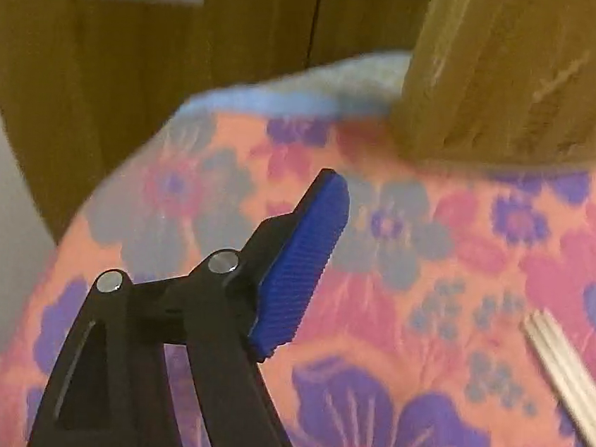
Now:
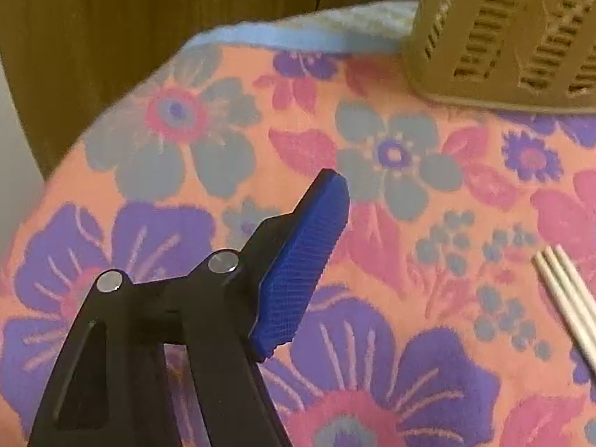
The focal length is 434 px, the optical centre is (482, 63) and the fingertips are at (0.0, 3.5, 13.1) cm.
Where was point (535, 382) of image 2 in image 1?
[523, 437]
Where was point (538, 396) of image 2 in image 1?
out of view
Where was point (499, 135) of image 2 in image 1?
[487, 200]
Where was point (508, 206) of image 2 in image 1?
[498, 272]
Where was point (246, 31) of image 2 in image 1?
[238, 95]
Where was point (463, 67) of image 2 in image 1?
[453, 134]
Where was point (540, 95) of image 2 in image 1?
[529, 155]
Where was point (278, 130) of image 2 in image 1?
[274, 202]
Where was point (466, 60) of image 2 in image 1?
[456, 127]
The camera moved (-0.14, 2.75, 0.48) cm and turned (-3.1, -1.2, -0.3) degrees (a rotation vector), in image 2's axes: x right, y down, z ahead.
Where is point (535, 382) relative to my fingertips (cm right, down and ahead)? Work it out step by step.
Match in image 1: (523, 437)
Lens distortion: too large to triangulate
Depth by eye ≈ 13.8 cm
Right of the camera ≈ 2.1 cm
Down from the camera ≈ 12.7 cm
Offset = (right, down, depth) - fingertips = (2.1, 12.7, 13.8) - (0.0, 3.5, 13.1) = (2.1, 9.2, 0.7) cm
Between the fingers? no
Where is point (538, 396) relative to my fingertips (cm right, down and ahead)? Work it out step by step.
Match in image 1: out of view, so can't triangulate
Depth by eye ≈ 13.3 cm
Right of the camera ≈ 2.2 cm
Down from the camera ≈ 13.2 cm
Offset = (right, down, depth) - fingertips = (2.2, 13.2, 13.3) - (0.0, 3.5, 13.1) = (2.2, 9.7, 0.2) cm
Between the fingers? no
